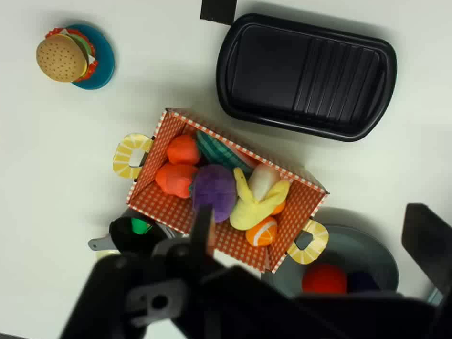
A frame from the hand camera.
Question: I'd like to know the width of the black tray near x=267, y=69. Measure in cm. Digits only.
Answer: 15.4

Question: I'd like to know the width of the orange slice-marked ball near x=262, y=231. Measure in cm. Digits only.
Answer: 5.5

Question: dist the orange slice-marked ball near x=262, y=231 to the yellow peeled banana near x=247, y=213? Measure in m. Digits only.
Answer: 0.053

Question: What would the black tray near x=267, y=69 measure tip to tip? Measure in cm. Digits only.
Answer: 26.5

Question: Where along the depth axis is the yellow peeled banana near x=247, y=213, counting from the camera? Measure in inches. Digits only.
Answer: 21.0

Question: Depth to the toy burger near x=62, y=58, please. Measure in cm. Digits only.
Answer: 50.5

